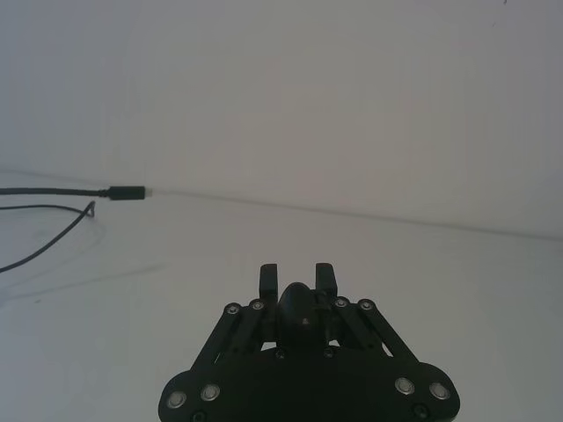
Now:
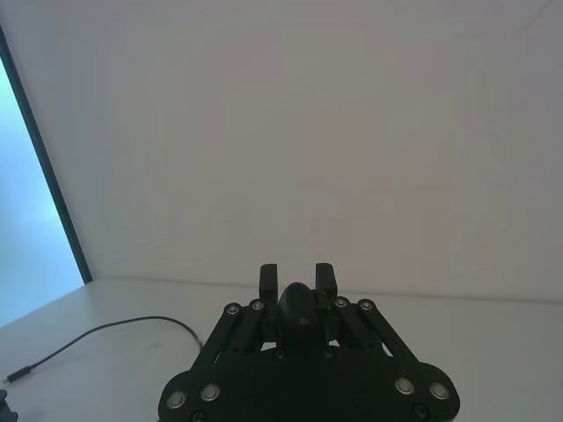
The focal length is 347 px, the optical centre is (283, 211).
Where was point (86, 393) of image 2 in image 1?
out of view
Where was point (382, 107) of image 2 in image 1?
[314, 16]
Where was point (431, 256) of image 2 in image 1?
[335, 174]
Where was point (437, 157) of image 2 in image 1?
[356, 79]
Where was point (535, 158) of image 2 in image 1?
[435, 95]
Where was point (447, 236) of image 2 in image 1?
[351, 158]
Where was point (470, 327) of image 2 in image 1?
[355, 237]
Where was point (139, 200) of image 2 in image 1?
[33, 76]
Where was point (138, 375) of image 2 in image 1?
[25, 257]
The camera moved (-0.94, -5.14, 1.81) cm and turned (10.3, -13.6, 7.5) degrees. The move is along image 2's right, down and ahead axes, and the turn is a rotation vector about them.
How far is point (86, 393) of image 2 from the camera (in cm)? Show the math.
Same point in image 1: out of view, so can't triangulate
Depth by eye ≈ 50.9 cm
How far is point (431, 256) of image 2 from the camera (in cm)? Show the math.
Same point in image 1: (335, 174)
Lens distortion: small
Without the rotation = (335, 174) rotated by (-10.3, 13.6, -7.5) degrees = (422, 224)
Disparity in y = 224 − 256 = -32 px
Pixels from centre = 224 − 211 = 13 px
Depth = (focal length × move down − pixels from centre × move ahead) ÷ disparity = (347 × (-5.14) − 13 × 1.81) ÷ (-32) = (-1783.58 − 23.53) ÷ (-32) = -1807.11 ÷ (-32) = 56.5 cm
